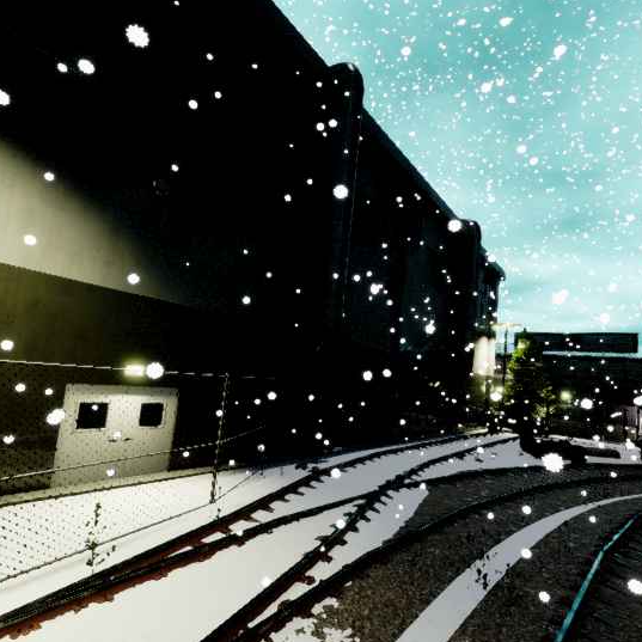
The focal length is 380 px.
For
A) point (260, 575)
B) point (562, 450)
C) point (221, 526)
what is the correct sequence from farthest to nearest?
point (562, 450) > point (221, 526) > point (260, 575)

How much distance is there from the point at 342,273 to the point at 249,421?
6589 mm

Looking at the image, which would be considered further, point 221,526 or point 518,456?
point 518,456

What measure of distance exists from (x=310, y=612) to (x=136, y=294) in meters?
8.95

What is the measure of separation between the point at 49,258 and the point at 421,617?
10.4 m

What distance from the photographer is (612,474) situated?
28.8 ft

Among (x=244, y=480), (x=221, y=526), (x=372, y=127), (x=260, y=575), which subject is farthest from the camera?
(x=372, y=127)

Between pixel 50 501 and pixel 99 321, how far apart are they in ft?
14.1

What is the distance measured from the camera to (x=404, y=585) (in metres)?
5.90

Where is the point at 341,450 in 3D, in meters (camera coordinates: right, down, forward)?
(1.00, 6.02, 17.34)

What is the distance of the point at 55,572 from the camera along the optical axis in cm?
557

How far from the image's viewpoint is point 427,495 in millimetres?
10984

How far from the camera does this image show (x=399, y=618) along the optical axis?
509 centimetres

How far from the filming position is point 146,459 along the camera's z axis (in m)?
10.9

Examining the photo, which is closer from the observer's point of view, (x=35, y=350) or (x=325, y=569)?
(x=325, y=569)

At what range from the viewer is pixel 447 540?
25.4 feet

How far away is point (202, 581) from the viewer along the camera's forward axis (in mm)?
5426

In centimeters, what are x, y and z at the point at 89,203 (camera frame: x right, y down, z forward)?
(-575, -288, 993)

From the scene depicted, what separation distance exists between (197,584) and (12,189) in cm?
894

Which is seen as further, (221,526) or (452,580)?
(221,526)

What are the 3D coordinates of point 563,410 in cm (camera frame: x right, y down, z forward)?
(2348, 872, 3564)

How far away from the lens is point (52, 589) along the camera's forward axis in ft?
16.3

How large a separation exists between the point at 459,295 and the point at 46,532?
94.9ft
